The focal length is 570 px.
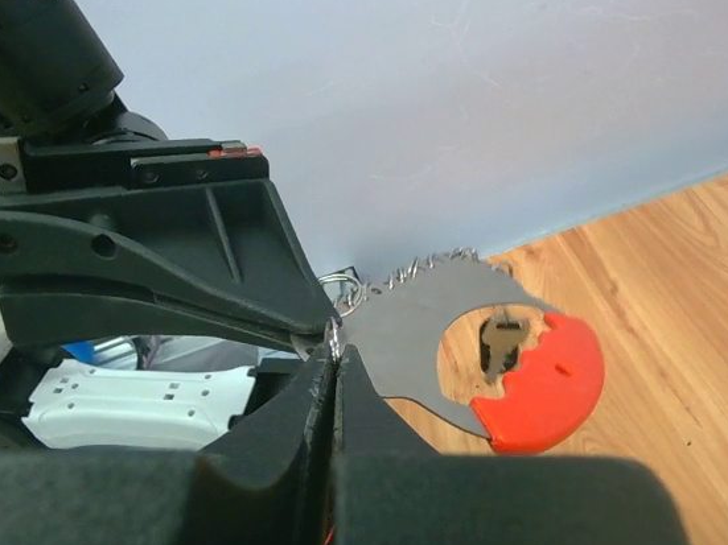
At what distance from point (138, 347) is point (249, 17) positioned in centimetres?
39.3

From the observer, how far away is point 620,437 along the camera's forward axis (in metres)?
0.451

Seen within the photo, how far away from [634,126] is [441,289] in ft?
1.808

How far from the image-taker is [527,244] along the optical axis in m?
0.660

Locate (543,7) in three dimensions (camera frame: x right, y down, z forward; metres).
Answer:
(0.179, -0.265, 0.571)

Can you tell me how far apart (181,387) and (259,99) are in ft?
1.041

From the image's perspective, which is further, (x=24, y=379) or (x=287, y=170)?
(x=287, y=170)

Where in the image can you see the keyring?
(427, 323)

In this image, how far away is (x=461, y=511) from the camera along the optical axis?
0.031 metres

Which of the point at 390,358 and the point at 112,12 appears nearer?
the point at 390,358

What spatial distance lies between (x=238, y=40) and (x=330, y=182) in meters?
0.182

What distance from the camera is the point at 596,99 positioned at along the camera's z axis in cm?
63.0

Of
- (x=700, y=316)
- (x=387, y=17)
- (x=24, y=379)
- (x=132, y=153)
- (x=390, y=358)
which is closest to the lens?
(x=390, y=358)

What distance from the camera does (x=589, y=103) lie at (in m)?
0.632

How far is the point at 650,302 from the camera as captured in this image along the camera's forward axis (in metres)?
0.538

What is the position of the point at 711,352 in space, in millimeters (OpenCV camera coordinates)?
(294, 68, 479)

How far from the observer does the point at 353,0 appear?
0.552m

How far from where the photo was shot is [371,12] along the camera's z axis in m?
0.560
